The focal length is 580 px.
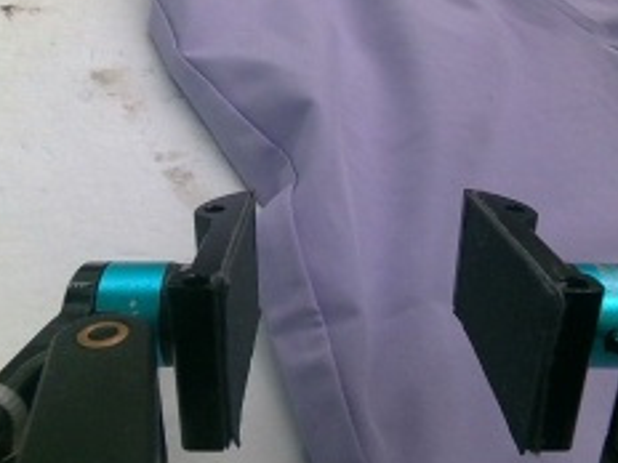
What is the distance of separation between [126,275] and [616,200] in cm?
17.2

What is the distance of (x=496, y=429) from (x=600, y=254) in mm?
75

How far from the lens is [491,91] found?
0.22 m

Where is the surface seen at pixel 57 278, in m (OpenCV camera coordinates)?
(-0.059, 0.011, 0.135)

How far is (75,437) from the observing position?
5.5cm

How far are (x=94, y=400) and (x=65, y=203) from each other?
103mm

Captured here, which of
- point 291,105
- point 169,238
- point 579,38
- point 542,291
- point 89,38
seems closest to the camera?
point 542,291

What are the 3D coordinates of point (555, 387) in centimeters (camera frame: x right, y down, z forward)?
(3.3, 2.1, 7.7)

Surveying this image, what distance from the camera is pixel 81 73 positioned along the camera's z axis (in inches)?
7.37

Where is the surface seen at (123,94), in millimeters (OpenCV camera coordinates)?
(-59, -44, 185)

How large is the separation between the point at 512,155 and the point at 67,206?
0.14 m

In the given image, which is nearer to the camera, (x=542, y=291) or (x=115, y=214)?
(x=542, y=291)

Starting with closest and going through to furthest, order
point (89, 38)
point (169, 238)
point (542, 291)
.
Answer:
1. point (542, 291)
2. point (169, 238)
3. point (89, 38)

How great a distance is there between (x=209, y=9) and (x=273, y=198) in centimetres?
8.7

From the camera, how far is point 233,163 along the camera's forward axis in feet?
0.56

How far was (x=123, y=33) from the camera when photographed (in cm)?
20.7

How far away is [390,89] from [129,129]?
9.1 cm

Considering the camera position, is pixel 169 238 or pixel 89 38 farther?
pixel 89 38

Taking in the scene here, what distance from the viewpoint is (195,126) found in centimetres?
18.1

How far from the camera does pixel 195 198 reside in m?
0.16

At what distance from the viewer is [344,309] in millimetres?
135

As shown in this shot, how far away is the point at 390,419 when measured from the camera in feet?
0.42

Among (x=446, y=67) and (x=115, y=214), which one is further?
(x=446, y=67)
